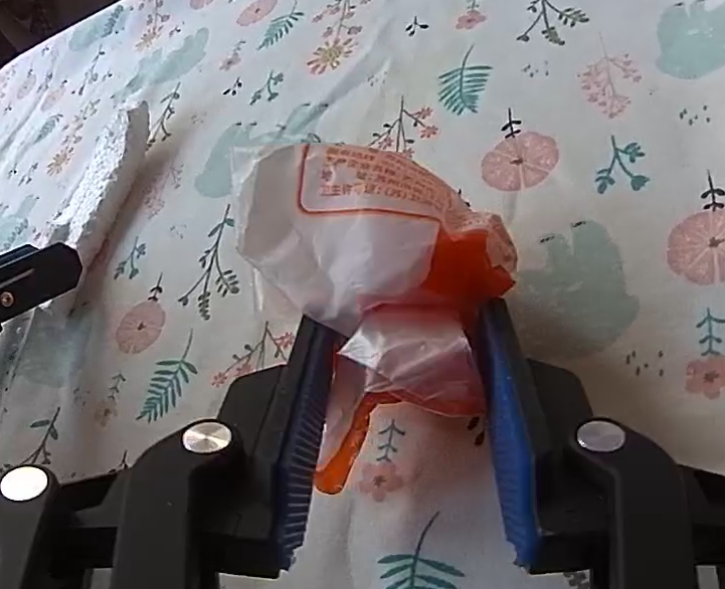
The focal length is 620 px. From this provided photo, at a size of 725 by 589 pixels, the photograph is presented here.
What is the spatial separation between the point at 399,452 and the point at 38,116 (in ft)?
1.120

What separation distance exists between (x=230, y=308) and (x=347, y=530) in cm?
8.3

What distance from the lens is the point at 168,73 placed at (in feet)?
0.967

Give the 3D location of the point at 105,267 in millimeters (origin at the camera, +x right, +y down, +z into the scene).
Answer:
(-104, -7, 237)

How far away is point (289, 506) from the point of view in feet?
0.270

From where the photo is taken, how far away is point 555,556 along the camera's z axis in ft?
0.239

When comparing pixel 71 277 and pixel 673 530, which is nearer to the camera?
pixel 673 530

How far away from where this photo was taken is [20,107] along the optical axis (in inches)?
15.14

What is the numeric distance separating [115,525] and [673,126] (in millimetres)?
156

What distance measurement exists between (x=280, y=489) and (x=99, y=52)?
1.195ft

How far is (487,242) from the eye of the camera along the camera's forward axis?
0.389 ft

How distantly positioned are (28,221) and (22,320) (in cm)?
7.0

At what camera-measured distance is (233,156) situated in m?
0.233

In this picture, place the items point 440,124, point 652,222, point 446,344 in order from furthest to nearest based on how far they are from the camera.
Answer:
point 440,124, point 652,222, point 446,344

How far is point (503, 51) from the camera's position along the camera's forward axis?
0.193 metres

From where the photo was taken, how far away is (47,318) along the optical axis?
23.8 cm

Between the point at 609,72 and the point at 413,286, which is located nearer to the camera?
the point at 413,286

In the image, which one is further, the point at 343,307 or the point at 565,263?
the point at 565,263

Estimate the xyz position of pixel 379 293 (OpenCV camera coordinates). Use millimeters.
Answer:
(3, 0, 116)

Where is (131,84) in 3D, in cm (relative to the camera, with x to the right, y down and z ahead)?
(-12.9, -10.9, 31.0)

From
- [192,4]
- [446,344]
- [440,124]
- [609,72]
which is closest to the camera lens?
[446,344]

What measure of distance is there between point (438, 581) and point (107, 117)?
0.282 metres

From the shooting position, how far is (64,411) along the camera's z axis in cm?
20.6
